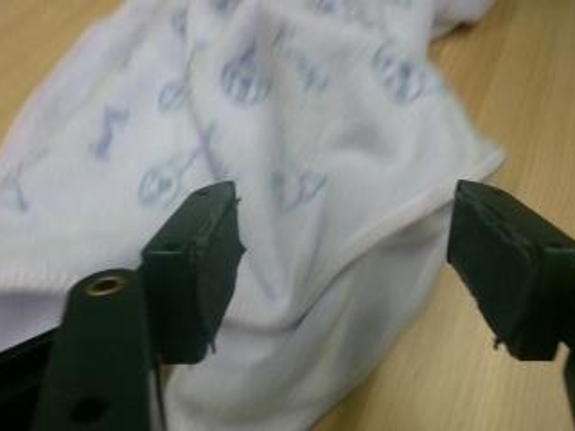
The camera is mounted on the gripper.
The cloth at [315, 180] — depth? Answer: 14.5 centimetres.
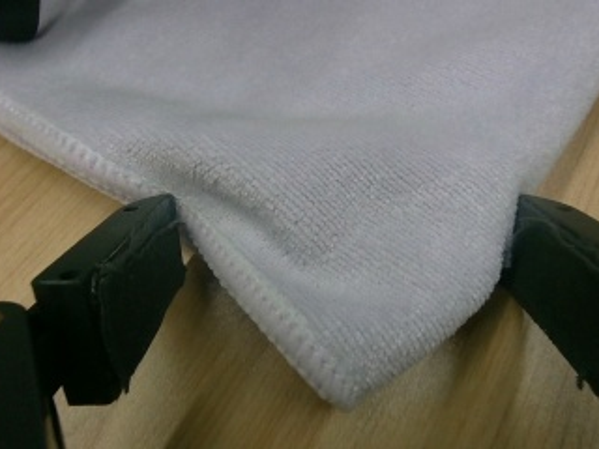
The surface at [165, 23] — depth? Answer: 12.9 centimetres.
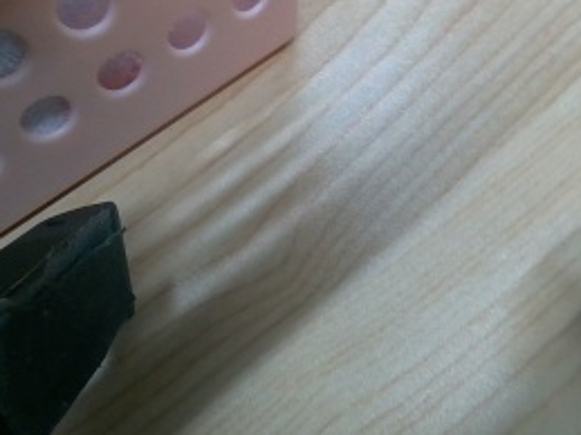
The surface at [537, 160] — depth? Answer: 10.4 centimetres.
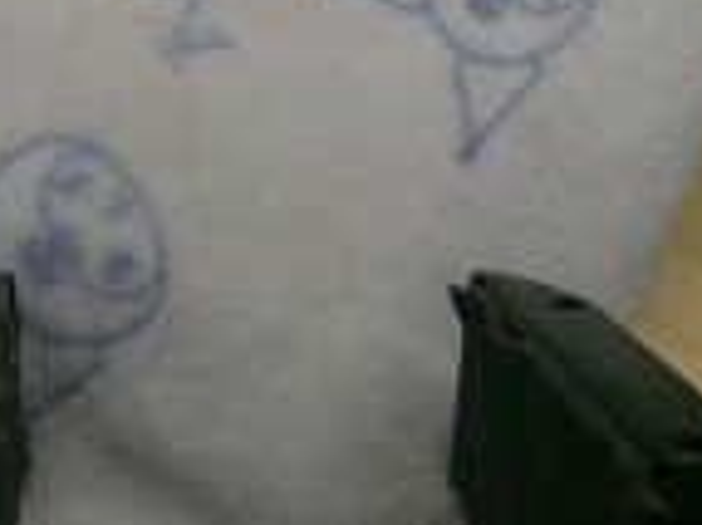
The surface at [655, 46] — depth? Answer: 15.5 centimetres.
